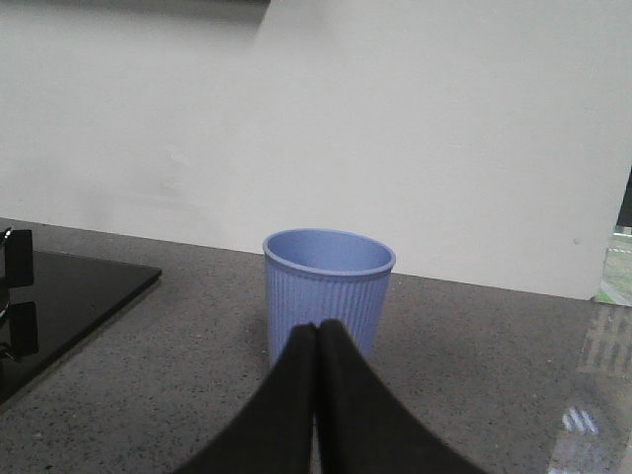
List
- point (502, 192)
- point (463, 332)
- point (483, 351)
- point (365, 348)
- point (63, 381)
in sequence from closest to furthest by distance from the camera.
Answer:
point (365, 348)
point (63, 381)
point (483, 351)
point (463, 332)
point (502, 192)

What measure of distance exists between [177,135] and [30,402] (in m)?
0.34

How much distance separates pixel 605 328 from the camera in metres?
0.48

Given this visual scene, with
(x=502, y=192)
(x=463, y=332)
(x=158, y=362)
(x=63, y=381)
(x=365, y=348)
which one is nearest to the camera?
(x=365, y=348)

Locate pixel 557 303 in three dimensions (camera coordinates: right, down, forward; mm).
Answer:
(257, 83, 527)

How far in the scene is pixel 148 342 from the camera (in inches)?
14.75

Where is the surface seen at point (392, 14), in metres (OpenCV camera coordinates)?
(0.076, -0.221, 0.506)

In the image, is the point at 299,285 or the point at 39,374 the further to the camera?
the point at 39,374

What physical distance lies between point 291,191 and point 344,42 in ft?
0.57

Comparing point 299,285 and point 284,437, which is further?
point 299,285

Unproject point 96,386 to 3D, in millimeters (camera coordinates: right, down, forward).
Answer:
(-145, 104, 316)

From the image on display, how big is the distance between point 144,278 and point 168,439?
0.717ft

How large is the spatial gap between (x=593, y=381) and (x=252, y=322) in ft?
0.92

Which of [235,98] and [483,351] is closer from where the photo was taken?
[483,351]

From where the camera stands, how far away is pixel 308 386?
81 mm

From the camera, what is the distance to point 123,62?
55.3cm

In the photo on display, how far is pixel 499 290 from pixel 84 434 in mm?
433

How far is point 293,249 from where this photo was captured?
32.6 centimetres

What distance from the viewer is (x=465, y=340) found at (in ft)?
1.42

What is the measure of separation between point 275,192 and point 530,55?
0.31 m

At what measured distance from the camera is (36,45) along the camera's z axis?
560mm

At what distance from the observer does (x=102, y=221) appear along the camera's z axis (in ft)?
1.99

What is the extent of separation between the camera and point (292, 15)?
1.714ft
